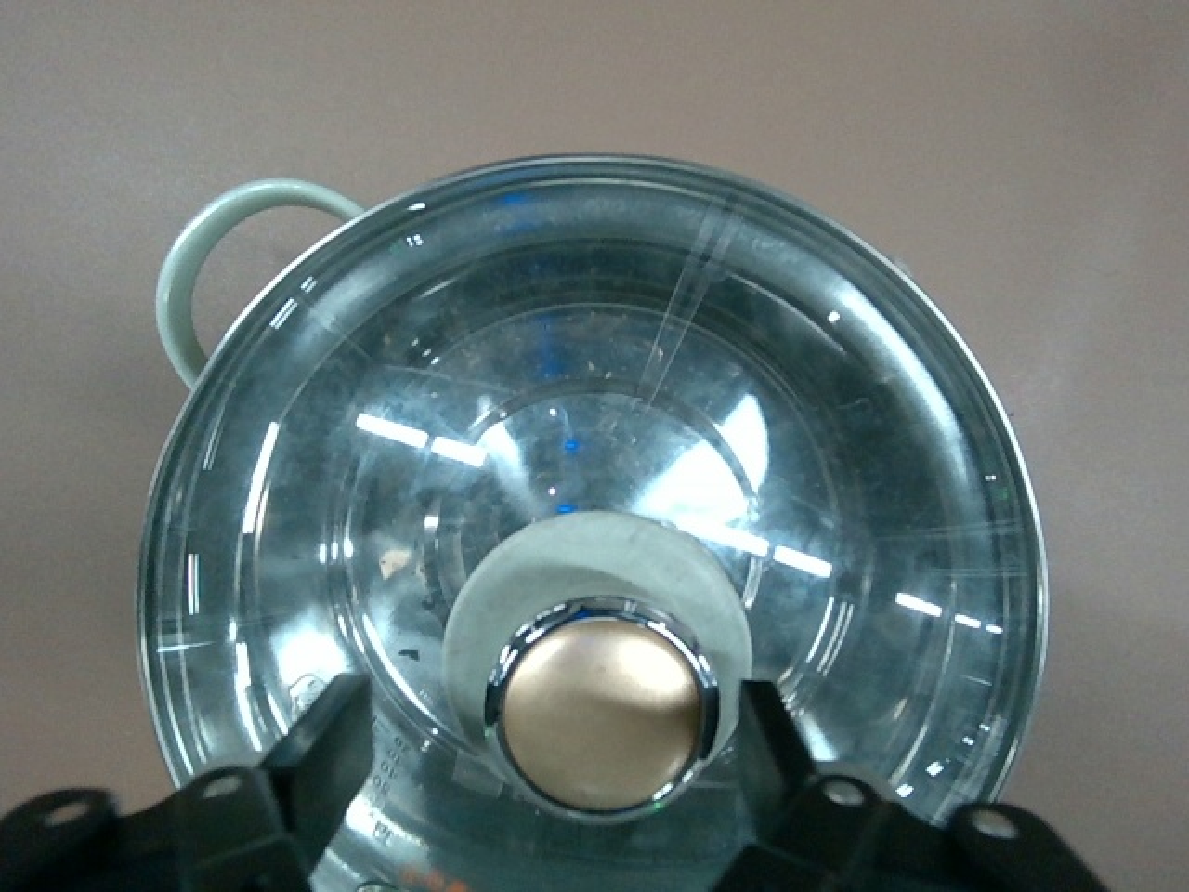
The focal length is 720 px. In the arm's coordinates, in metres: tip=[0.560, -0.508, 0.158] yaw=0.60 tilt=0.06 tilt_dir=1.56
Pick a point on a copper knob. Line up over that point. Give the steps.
Copper knob: at (604, 707)
Spot straight below the gripper: (555, 726)
Offset right in the picture ≈ 0.010 m
Offset up in the picture ≈ 0.017 m
Picture right, in the arm's axes = (cos(yaw), sin(yaw)) = (cos(0.60), sin(0.60)) = (0.825, 0.565)
Picture up, in the arm's axes = (-sin(yaw), cos(yaw)) = (-0.565, 0.825)
Move = offset right × picture right + offset up × picture up = 0.010 × (0.825, 0.565) + 0.017 × (-0.565, 0.825) = (-0.001, 0.020) m
Target = tip + move = (0.560, -0.508) + (-0.001, 0.020) = (0.559, -0.488) m
Distance to move = √((-0.001)² + 0.020²) = 0.02002 m
Lined up before the move (within 0.02 m)? 0.02002 ≥ 0.02, so no
